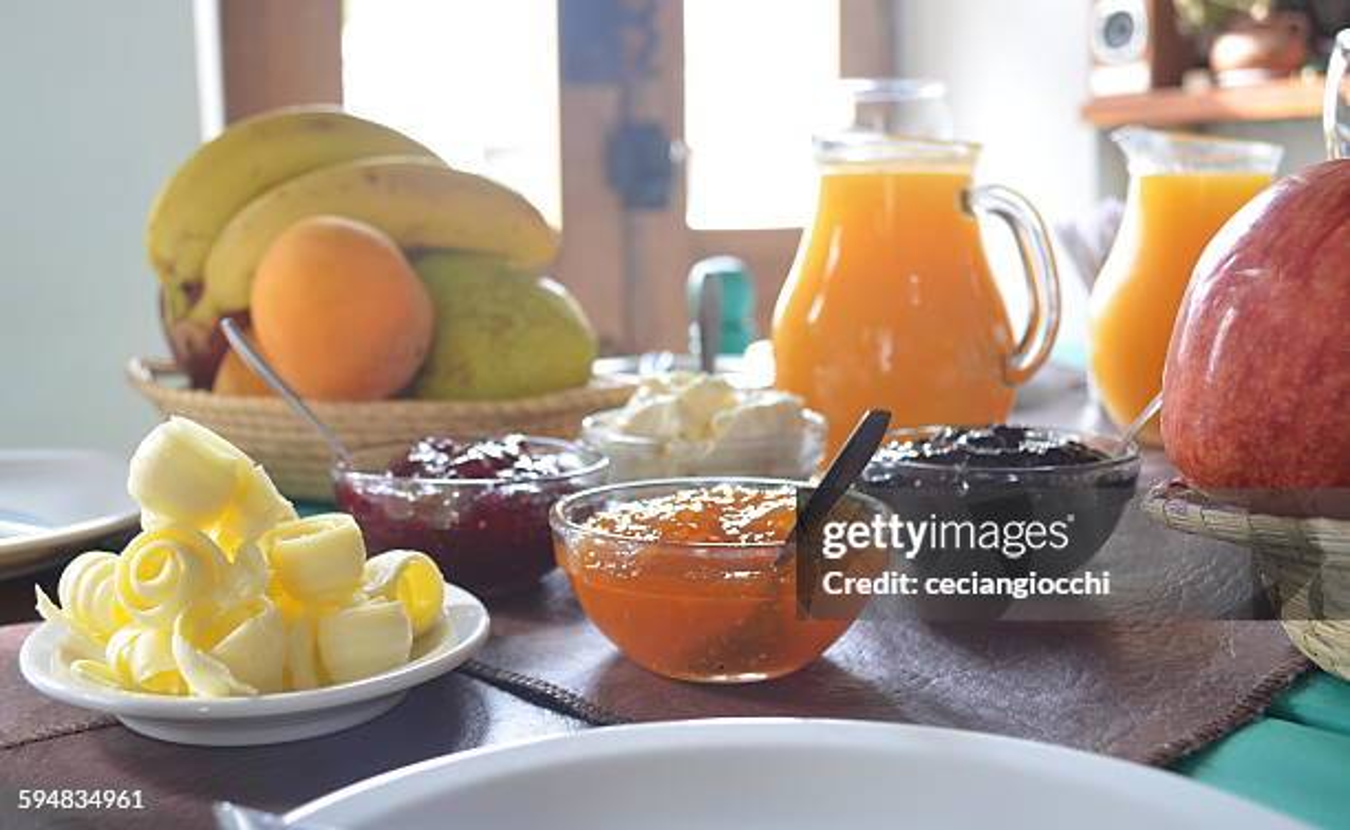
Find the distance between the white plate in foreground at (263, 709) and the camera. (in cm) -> Around 79.1 centimeters.
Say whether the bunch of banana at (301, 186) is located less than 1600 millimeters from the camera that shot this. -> Yep
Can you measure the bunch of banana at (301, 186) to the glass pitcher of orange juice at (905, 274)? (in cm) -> It's about 32.7 centimeters.
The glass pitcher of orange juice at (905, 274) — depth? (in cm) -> Its depth is about 117.6 centimeters.
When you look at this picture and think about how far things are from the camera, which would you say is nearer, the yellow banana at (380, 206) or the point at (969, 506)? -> The closer one is the point at (969, 506).
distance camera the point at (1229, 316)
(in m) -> The point at (1229, 316) sits about 0.836 meters away.
